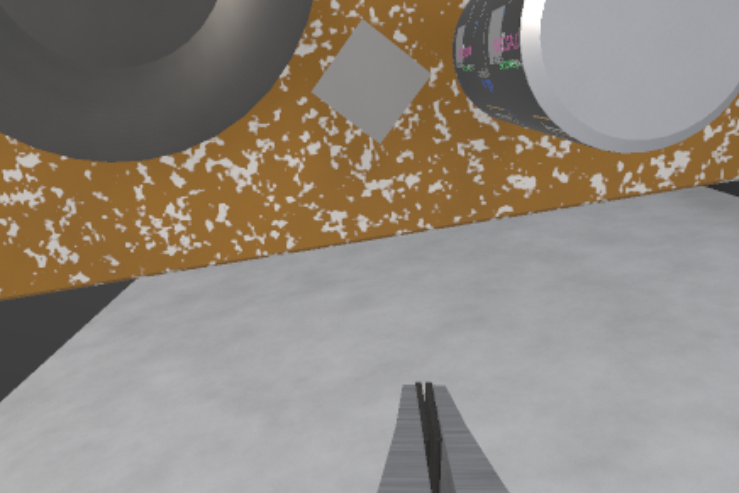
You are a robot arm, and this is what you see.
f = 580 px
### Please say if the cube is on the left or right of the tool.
Left

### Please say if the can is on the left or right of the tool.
Right

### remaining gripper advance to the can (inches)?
2.0 in

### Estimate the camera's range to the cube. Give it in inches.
9.2 in

